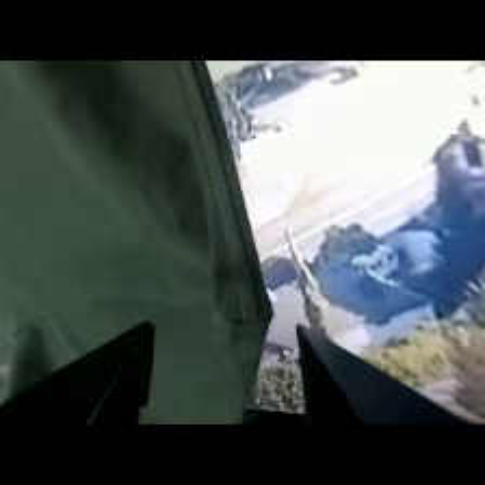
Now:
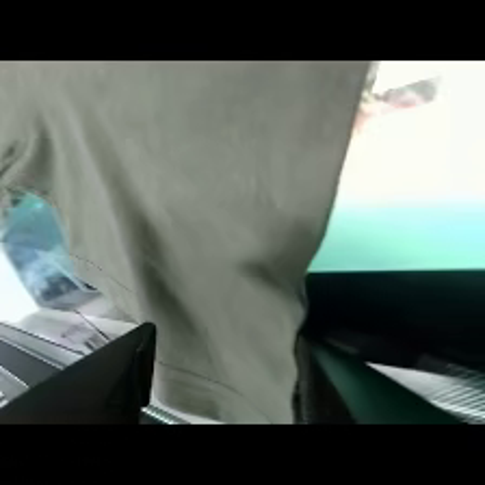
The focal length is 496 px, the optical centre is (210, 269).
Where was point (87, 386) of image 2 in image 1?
on the gripper
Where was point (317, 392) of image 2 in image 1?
on the gripper
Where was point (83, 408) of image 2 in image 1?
on the gripper
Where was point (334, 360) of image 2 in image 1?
on the gripper
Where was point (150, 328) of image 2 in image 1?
on the gripper
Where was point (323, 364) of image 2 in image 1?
on the gripper
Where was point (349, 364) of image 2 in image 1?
on the gripper
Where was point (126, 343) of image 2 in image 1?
on the gripper
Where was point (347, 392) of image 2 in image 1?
on the gripper
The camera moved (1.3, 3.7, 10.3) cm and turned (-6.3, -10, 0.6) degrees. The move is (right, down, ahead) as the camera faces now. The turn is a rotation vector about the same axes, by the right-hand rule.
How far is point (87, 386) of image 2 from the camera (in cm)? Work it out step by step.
Match in image 1: it moves with the camera, so can't triangulate
Depth by eye ≈ 11.5 cm
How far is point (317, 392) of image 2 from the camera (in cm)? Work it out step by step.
Match in image 1: it moves with the camera, so can't triangulate
Depth by eye ≈ 13.6 cm
